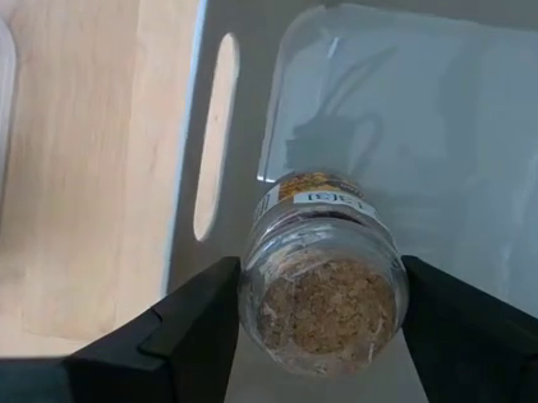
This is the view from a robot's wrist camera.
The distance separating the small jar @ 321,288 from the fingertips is 25 mm.
